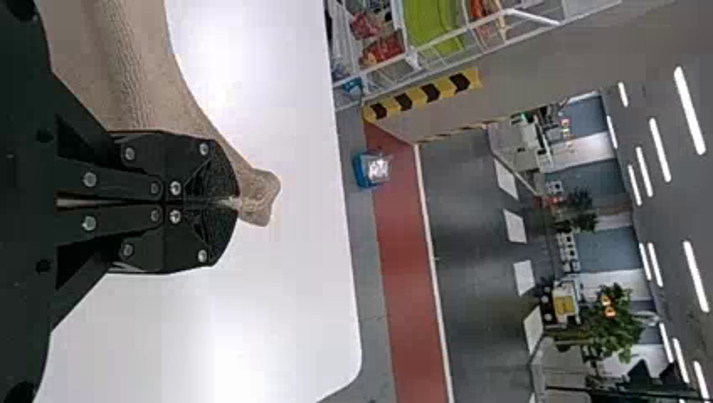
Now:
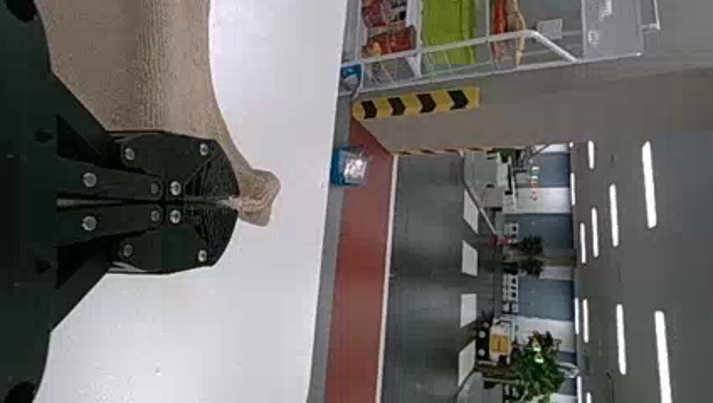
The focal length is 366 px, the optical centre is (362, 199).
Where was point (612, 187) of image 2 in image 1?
[652, 120]
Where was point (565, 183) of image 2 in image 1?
[603, 128]
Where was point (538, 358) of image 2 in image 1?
[609, 312]
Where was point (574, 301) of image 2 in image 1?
[639, 246]
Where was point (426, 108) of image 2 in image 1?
[431, 97]
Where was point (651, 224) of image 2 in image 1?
[700, 150]
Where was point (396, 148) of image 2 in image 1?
[414, 138]
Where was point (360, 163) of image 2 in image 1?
[382, 162]
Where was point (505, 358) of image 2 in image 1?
[574, 318]
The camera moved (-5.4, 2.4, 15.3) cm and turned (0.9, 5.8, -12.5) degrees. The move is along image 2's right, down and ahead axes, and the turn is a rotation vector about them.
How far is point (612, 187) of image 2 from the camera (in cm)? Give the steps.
In image 1: (652, 120)
Lens distortion: small
Corrected for the turn = (652, 120) rotated by (-0.9, -5.8, 12.5) degrees = (604, 187)
Parallax in x = 604 - 612 = -8 px, too small to triangulate
Depth ≈ 756.2 cm
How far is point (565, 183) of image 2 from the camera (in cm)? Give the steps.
In image 1: (603, 128)
Lens distortion: small
Corrected for the turn = (603, 128) rotated by (-0.9, -5.8, 12.5) degrees = (561, 185)
Parallax in x = 561 - 565 = -4 px, too small to triangulate
Depth ≈ 1168.8 cm
